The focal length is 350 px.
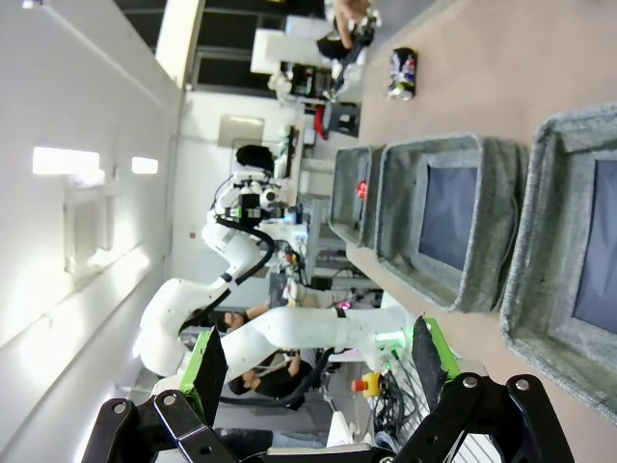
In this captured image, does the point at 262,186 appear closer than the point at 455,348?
No

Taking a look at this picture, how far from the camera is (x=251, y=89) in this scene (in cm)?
531.5

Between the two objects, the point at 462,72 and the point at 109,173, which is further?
the point at 109,173

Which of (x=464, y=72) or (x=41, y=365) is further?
(x=41, y=365)

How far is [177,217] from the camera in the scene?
549.3 centimetres

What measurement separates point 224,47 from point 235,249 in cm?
537.2

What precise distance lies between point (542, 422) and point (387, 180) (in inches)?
23.16

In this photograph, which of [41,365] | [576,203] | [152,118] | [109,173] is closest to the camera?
[576,203]

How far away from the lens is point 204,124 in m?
5.300

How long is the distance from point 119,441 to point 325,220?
232.7 centimetres

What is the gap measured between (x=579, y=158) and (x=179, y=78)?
5.586 meters

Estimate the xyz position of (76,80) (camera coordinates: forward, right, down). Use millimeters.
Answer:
(2116, -1768, -1260)

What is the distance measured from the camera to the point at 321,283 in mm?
2565

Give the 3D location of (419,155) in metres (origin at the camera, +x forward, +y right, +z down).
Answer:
(0.606, 0.207, -0.160)

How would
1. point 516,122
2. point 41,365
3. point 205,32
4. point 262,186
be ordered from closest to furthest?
point 516,122
point 262,186
point 41,365
point 205,32

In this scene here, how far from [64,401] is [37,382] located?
0.474m

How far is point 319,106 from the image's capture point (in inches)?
195.02

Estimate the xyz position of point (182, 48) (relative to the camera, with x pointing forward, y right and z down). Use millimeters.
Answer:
(4675, -1904, -3020)

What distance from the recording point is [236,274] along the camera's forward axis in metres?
0.928

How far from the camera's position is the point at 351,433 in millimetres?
1032

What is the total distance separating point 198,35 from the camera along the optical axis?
492.2 cm

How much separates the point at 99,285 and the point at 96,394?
1020 mm

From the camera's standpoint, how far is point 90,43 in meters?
2.160
